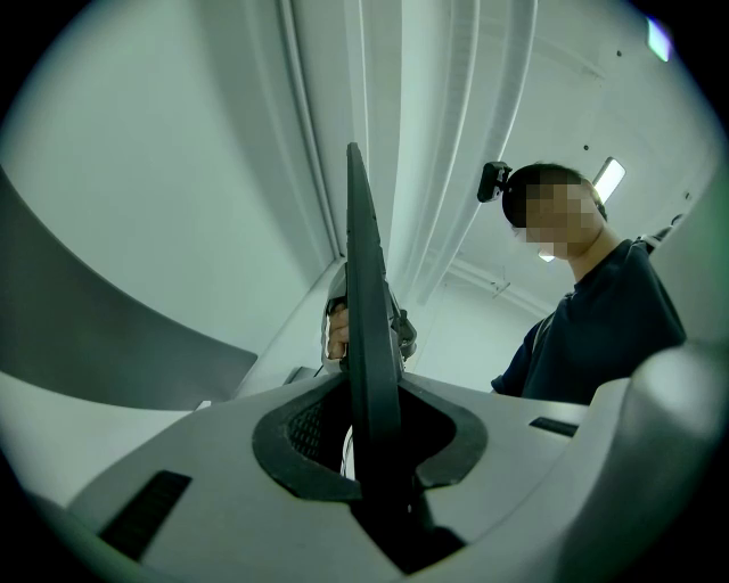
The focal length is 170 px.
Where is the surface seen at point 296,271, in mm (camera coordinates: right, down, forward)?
(-364, -102, 890)

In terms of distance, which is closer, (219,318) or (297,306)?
(219,318)

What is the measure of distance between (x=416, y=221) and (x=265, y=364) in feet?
5.227

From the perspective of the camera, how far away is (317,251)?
1.006 metres

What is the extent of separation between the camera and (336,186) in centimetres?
78.8

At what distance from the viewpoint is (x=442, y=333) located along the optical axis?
6.965 feet

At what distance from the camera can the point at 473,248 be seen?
2.246m

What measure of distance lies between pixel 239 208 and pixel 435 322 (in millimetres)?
2321

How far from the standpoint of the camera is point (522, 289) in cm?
226.9

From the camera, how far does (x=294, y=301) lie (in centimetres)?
96.1

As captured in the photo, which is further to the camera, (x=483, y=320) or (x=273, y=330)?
(x=483, y=320)

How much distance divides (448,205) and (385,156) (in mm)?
1417

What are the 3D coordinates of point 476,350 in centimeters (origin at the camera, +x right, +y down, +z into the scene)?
(152.0, 81.0, 201.5)

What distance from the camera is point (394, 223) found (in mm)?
1158

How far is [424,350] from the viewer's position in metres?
1.977

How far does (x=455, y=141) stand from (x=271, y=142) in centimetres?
83.7

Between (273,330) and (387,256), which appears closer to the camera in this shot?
(273,330)
